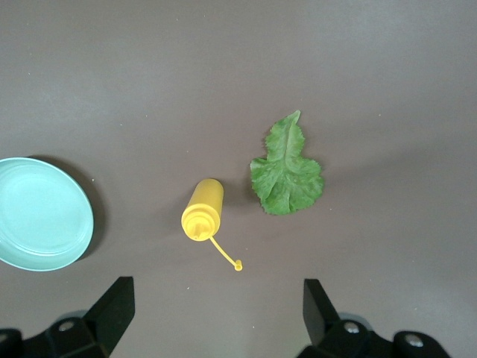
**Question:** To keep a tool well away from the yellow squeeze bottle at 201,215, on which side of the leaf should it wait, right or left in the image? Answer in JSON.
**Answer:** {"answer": "right"}

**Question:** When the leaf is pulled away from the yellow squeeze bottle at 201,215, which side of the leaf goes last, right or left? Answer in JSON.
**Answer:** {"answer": "left"}

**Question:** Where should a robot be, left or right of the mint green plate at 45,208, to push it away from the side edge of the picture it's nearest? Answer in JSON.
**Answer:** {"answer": "left"}

